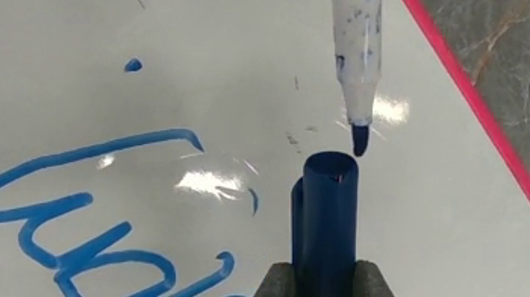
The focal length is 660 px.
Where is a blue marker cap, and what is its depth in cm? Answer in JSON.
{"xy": [326, 193], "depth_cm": 12.6}
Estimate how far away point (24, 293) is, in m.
0.172
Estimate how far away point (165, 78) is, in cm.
19.4
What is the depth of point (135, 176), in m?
0.187
